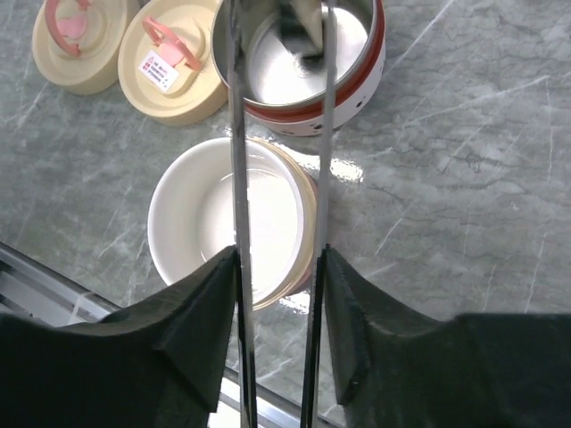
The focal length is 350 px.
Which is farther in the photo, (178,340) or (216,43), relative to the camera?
(216,43)

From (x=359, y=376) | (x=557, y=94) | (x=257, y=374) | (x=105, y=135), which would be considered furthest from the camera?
(x=105, y=135)

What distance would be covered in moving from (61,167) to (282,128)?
23.9 centimetres

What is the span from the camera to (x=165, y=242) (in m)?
0.243

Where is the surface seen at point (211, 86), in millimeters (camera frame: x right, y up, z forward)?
(-64, 99, 278)

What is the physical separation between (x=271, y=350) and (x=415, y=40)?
24.9 centimetres

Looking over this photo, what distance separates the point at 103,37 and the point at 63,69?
53 millimetres

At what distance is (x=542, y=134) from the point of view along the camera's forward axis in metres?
0.221

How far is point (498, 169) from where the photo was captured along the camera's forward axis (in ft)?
0.742

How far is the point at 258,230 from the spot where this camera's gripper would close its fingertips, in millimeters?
109

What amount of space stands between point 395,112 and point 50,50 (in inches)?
13.18

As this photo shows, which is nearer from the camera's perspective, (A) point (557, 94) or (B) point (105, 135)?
(A) point (557, 94)

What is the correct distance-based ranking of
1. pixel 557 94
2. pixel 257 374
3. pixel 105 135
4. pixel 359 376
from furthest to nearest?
1. pixel 105 135
2. pixel 257 374
3. pixel 557 94
4. pixel 359 376

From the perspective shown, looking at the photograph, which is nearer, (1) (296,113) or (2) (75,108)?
(1) (296,113)

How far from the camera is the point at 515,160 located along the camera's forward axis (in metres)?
0.224

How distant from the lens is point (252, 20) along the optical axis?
0.262 metres

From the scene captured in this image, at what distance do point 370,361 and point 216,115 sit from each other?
0.268m

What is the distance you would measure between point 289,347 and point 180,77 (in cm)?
23.0

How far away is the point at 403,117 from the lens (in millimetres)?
248

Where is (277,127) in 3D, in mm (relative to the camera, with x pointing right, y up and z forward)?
(-11, 59, 245)

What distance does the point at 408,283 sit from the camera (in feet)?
0.772

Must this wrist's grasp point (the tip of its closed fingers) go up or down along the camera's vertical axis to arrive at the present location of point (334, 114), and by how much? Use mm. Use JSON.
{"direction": "up", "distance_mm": 82}

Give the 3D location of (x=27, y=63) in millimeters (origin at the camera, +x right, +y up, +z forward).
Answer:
(-284, 159, 372)

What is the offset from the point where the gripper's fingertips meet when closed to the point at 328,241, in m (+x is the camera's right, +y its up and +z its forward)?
(0.032, -0.003, 0.106)

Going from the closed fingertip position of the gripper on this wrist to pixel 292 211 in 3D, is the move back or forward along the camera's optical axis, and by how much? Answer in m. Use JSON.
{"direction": "forward", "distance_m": 0.099}

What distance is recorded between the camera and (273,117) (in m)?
0.232

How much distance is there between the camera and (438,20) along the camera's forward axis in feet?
0.812
